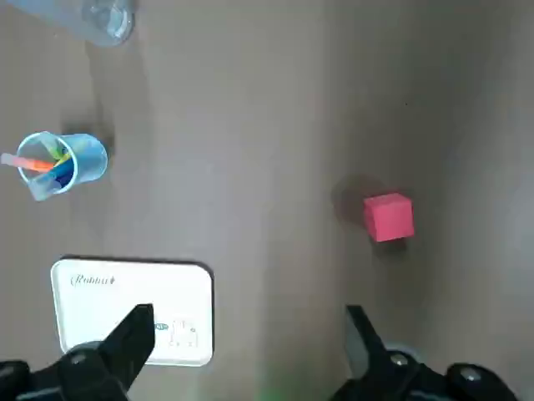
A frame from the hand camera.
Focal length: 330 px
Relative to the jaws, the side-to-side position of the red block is 193 mm to the right.
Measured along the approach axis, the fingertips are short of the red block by 364 mm.
